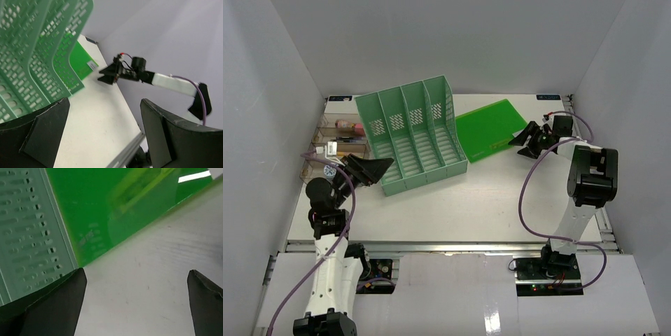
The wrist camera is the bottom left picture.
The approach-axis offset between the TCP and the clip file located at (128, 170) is 3.6in.
